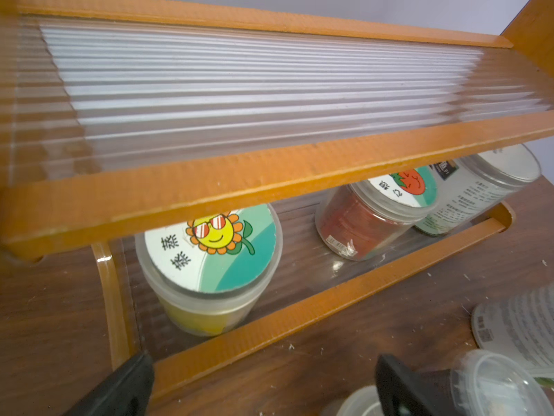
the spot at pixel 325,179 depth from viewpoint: 10.1 centimeters
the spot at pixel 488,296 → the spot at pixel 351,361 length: 21.8 centimeters
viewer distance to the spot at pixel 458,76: 22.0 centimeters
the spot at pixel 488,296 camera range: 30.6 centimeters
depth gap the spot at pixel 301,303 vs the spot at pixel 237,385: 3.3 centimeters
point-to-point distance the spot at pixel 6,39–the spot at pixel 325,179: 13.3 centimeters
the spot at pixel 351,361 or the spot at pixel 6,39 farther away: The spot at pixel 351,361
